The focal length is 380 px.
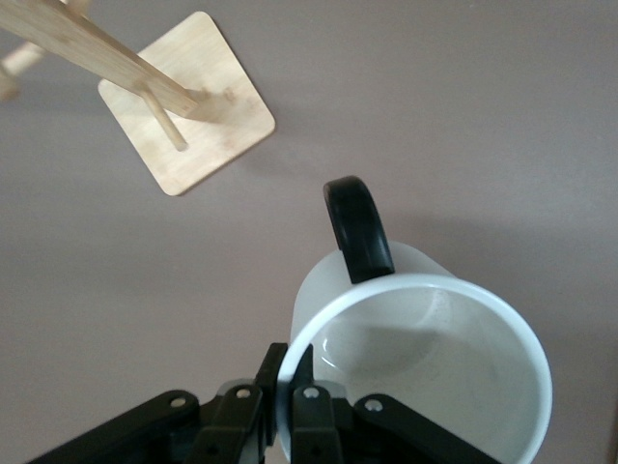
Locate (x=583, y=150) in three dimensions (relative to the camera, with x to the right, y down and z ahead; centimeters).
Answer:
(32.4, -10.2, 44.3)

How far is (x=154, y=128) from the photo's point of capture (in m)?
0.451

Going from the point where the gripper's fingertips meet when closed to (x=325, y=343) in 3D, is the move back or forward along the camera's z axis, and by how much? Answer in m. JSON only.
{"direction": "forward", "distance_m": 0.034}

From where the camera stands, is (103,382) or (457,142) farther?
(103,382)

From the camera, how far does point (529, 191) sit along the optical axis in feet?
1.480

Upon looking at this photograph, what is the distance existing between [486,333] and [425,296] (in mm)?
38

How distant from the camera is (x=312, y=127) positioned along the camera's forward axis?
0.452m

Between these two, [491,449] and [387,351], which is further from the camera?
[387,351]

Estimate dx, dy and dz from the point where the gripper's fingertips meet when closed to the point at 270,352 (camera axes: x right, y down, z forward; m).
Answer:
(-0.006, -0.015, -0.012)

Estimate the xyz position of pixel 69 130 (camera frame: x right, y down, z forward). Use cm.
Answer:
(-30.5, -13.3, 46.5)

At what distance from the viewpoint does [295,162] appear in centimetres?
45.8

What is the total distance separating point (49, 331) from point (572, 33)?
0.748m

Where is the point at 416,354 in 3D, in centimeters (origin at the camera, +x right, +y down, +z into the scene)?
(5.4, 6.1, 19.3)

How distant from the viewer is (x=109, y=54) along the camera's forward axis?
0.269 metres

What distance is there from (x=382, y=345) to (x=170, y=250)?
1.175ft

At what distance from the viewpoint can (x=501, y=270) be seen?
0.464 meters

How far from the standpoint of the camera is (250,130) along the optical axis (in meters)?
0.448

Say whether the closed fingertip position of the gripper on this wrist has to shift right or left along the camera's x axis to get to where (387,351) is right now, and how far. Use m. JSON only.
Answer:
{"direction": "right", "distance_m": 0.050}

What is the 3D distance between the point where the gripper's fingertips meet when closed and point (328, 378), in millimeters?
39

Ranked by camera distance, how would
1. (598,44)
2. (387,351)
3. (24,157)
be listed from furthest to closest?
(24,157)
(598,44)
(387,351)

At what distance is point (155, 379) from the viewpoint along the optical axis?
1.639 feet

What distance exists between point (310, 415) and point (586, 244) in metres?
0.487

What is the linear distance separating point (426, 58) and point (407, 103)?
5.6 cm

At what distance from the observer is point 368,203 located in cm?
12.6

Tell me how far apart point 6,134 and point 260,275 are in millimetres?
366

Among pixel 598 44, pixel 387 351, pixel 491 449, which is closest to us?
pixel 491 449

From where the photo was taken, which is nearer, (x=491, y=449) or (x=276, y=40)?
(x=491, y=449)
